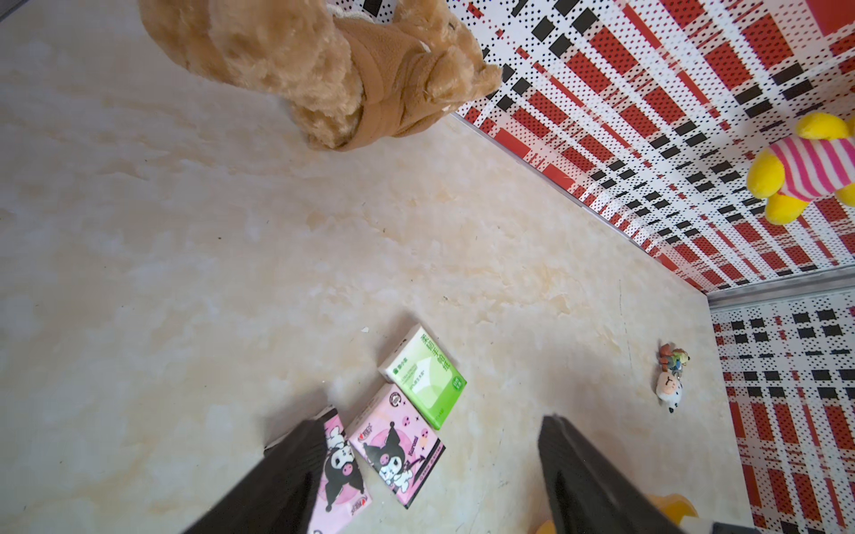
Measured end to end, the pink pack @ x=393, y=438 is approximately 7.5 cm.
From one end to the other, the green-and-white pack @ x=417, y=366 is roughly 7.5 cm.
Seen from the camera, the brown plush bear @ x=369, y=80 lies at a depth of 24.7 cm.
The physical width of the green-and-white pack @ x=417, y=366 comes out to 5.1 cm.
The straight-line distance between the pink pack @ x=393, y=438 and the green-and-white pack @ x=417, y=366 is 5.8 cm.
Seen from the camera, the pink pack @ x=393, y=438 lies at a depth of 24.7 cm.
